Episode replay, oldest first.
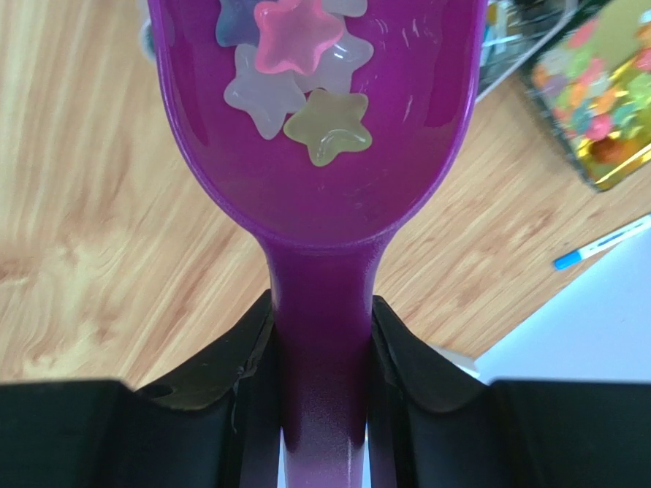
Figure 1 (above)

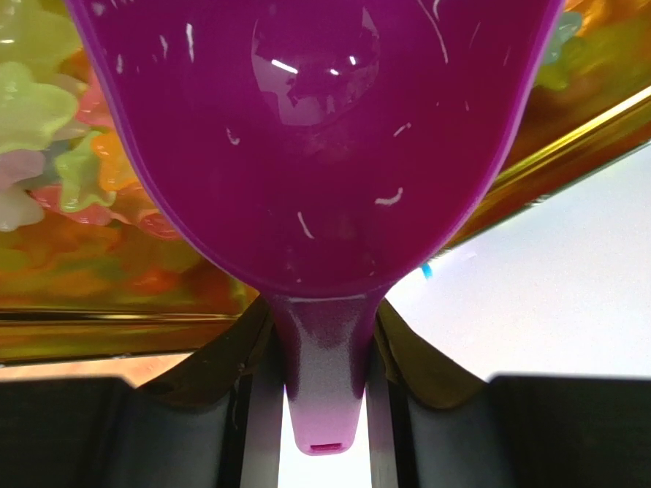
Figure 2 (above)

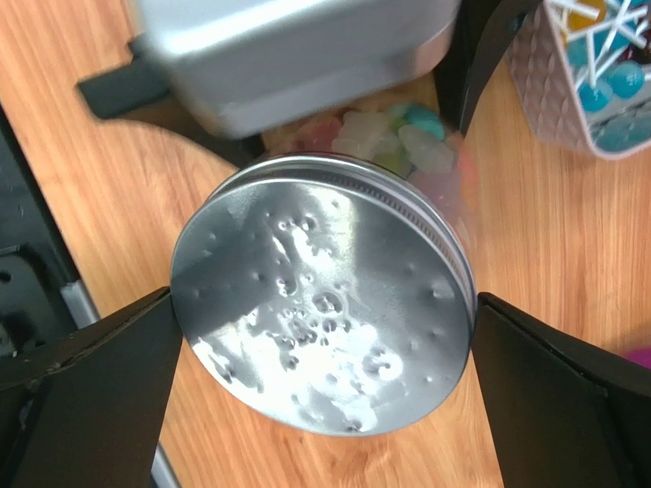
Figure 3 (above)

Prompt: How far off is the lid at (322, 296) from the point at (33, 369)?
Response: 6.5 cm

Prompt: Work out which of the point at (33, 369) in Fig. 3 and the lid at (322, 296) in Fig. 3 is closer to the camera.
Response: the point at (33, 369) in Fig. 3

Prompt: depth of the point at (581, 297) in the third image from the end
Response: 60.7 cm

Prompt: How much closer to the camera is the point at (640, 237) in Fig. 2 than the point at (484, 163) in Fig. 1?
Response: 9.0 cm

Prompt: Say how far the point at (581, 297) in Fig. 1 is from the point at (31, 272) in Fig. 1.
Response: 61.0 cm

